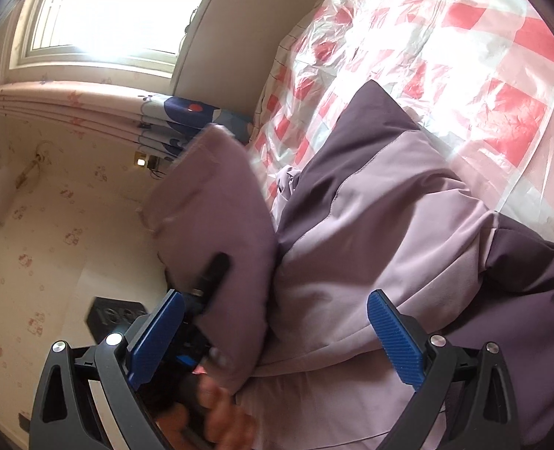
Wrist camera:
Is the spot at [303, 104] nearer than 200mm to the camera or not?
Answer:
No.
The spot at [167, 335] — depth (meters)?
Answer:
0.088m.
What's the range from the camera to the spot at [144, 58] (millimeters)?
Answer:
731mm.
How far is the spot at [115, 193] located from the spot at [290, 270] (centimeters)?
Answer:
137.1cm.
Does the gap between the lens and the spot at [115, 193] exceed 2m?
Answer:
No.
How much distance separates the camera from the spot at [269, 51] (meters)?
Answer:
0.680m.
